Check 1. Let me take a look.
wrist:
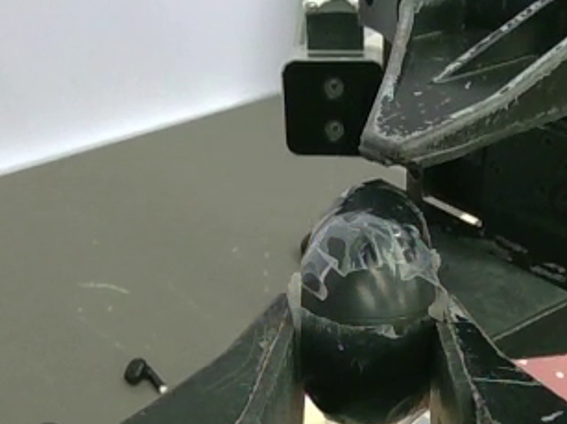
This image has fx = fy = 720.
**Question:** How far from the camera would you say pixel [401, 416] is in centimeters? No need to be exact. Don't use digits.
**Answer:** twelve centimetres

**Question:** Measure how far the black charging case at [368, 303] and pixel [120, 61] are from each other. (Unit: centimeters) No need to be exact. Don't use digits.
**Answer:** seventy-four centimetres

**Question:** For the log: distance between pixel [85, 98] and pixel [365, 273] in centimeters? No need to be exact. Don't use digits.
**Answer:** seventy-three centimetres

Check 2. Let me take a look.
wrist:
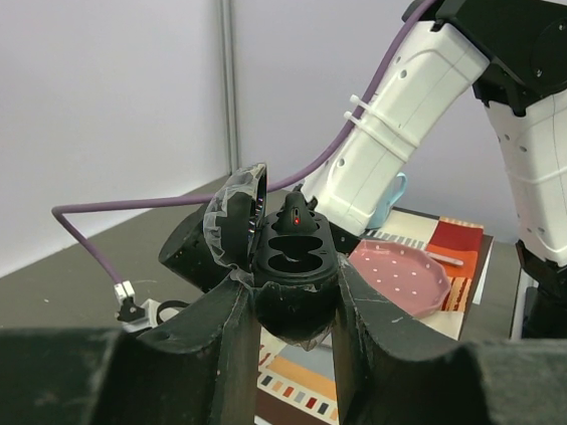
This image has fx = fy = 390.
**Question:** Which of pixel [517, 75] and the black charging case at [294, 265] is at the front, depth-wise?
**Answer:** the black charging case at [294, 265]

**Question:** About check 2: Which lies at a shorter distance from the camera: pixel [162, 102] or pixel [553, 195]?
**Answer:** pixel [553, 195]

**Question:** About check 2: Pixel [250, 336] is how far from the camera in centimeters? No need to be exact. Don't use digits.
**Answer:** ten centimetres

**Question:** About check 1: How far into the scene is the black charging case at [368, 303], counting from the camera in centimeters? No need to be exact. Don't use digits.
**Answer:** eleven centimetres

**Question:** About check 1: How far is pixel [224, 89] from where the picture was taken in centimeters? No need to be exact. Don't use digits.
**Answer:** ninety-four centimetres

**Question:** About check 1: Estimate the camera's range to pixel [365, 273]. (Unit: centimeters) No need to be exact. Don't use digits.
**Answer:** eleven centimetres

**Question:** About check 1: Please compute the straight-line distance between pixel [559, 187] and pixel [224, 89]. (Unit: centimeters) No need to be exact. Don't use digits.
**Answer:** seventy-seven centimetres

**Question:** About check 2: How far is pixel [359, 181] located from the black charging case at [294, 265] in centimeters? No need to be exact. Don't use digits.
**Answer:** twenty-three centimetres

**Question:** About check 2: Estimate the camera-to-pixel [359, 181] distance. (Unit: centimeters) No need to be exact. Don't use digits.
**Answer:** thirty-three centimetres

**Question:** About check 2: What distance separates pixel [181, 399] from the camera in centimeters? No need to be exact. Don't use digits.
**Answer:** five centimetres

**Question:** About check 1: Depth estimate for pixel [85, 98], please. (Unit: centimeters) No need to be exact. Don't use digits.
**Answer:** seventy-nine centimetres

